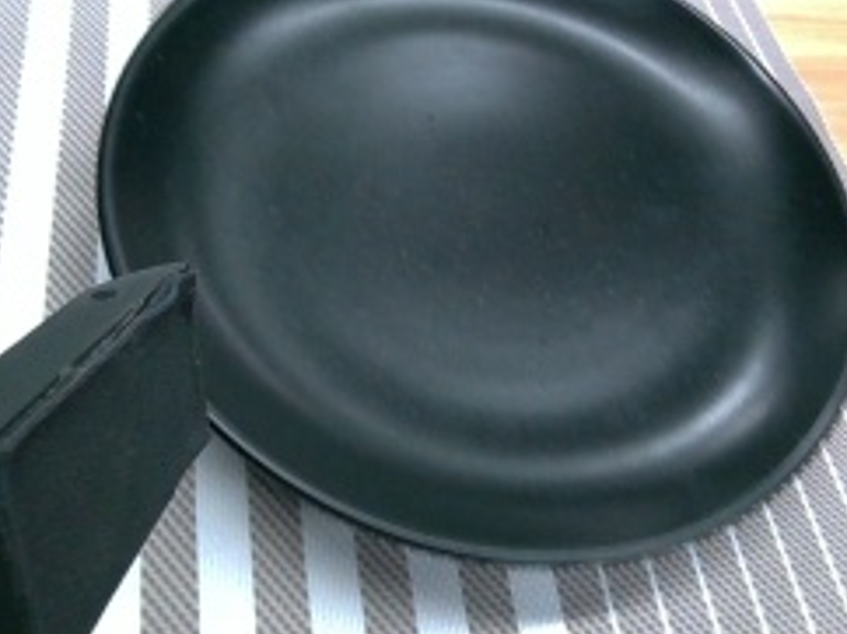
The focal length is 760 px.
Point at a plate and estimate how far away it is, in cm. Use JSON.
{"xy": [481, 176], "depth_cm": 23.3}
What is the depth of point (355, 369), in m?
0.192
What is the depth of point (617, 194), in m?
0.243
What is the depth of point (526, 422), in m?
0.196
